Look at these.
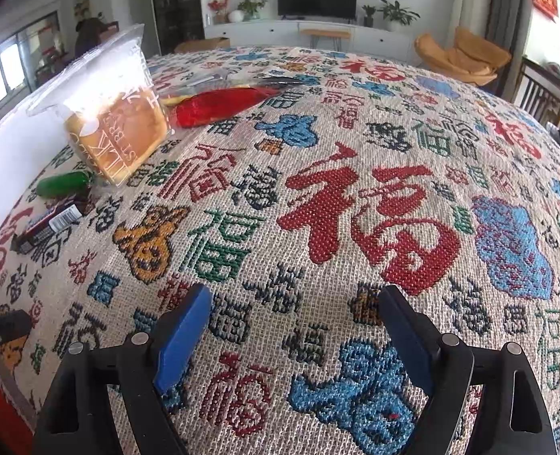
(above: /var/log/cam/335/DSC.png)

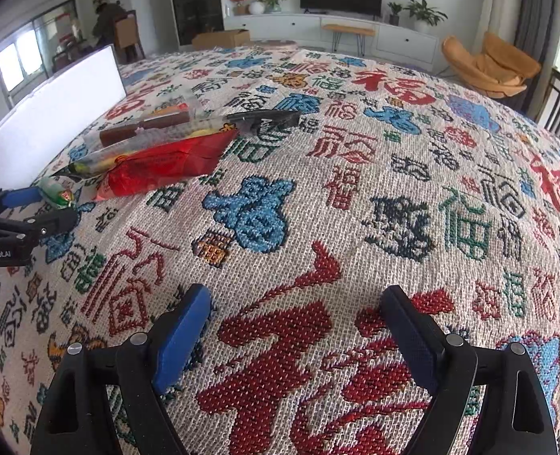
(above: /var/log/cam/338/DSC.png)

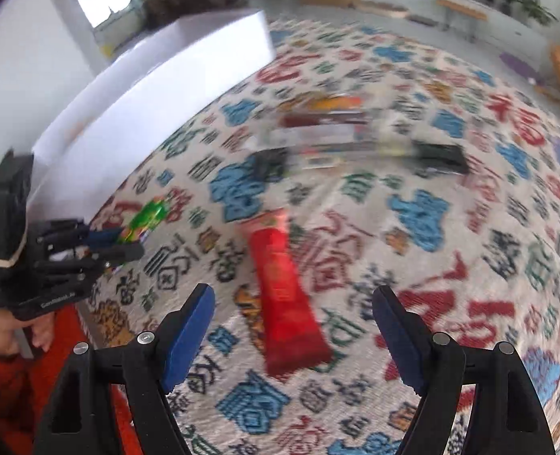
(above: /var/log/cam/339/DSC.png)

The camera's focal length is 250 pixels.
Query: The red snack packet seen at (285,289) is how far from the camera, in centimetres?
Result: 16.1 cm.
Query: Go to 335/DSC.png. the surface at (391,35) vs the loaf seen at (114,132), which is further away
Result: The surface at (391,35).
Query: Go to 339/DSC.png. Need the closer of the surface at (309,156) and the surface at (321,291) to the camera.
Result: The surface at (321,291).
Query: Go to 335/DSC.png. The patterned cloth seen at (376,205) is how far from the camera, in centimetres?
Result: 15.5 cm.
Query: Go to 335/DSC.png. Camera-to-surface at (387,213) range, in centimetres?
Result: 15.1 cm.
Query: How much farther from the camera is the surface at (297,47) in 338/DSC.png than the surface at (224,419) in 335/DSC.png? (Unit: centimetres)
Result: 200.5 cm.
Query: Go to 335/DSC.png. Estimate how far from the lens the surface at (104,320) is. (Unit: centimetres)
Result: 11.0 cm.
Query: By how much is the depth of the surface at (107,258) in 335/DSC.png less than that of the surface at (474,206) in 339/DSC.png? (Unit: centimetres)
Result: 4.9 cm.
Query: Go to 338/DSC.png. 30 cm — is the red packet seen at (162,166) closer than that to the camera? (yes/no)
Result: Yes.
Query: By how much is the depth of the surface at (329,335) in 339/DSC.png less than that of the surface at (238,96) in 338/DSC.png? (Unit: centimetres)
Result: 8.3 cm.
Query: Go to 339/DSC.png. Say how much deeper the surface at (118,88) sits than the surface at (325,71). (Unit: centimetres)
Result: 9.6 cm.
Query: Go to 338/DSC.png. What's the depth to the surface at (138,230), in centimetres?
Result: 14.7 cm.
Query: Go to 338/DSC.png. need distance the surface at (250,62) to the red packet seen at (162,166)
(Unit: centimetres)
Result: 31.8 cm.
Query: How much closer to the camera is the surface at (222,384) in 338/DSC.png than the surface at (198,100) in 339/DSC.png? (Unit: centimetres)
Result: 22.5 cm.
